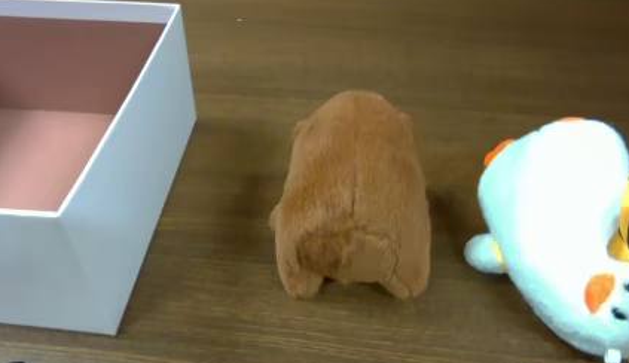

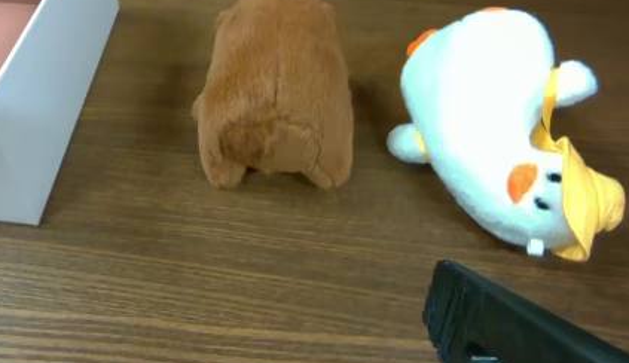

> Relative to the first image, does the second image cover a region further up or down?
down
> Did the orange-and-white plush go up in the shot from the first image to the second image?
yes
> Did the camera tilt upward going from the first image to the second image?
no
